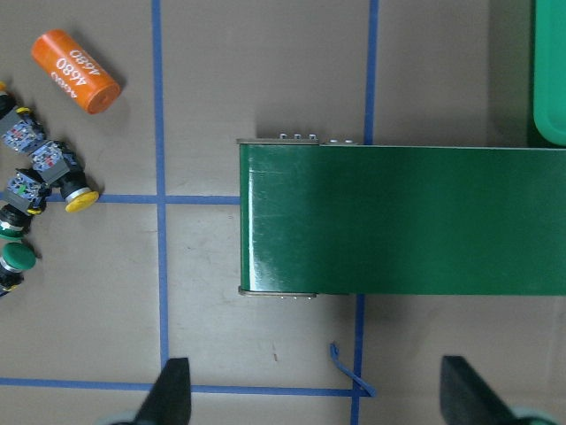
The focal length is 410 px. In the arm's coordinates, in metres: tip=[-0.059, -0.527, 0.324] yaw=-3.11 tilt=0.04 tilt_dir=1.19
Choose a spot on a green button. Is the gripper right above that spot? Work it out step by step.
Green button: pixel (19, 256)
Where the gripper would land: (301, 236)
Gap right in the picture ≈ -0.323 m
Gap up in the picture ≈ -0.031 m
Picture right, in the arm's axes = (cos(yaw), sin(yaw)) = (cos(-3.11), sin(-3.11)) = (-1.000, -0.032)
Picture up, in the arm's axes = (-sin(yaw), cos(yaw)) = (0.032, -1.000)
Move = gap right · picture right + gap up · picture up = -0.323 · (-1.000, -0.032) + (-0.031) · (0.032, -1.000) = (0.322, 0.041) m
Goal = tip + move = (-0.059, -0.527) + (0.322, 0.041) = (0.263, -0.486) m
Distance to move = √(0.322² + 0.041²) = 0.325 m
Lined up (within 0.02 m)? 0.325 ≥ 0.02, so no
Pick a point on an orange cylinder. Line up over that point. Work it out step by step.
Orange cylinder: pixel (56, 52)
Where the gripper would land: (301, 236)
Gap right in the picture ≈ -0.249 m
Gap up in the picture ≈ 0.187 m
Picture right, in the arm's axes = (cos(yaw), sin(yaw)) = (cos(-3.11), sin(-3.11)) = (-1.000, -0.032)
Picture up, in the arm's axes = (-sin(yaw), cos(yaw)) = (0.032, -1.000)
Move = gap right · picture right + gap up · picture up = -0.249 · (-1.000, -0.032) + 0.187 · (0.032, -1.000) = (0.255, -0.179) m
Goal = tip + move = (-0.059, -0.527) + (0.255, -0.179) = (0.196, -0.706) m
Distance to move = √(0.255² + (-0.179)²) = 0.312 m
Already lined up (within 0.02 m)? 0.312 ≥ 0.02, so no
